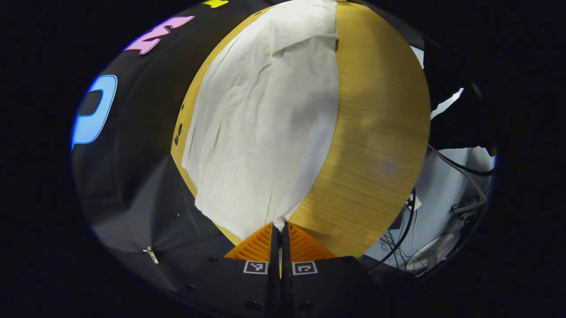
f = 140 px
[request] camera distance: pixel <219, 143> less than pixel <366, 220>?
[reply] no
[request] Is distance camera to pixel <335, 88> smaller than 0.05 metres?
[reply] no
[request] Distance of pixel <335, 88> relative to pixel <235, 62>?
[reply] 0.224 metres
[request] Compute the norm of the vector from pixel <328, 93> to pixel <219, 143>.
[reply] 0.174 metres
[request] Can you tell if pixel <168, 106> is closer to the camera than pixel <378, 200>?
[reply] no
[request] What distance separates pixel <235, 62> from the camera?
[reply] 0.204 metres
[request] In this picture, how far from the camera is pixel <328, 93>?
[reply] 0.110 metres
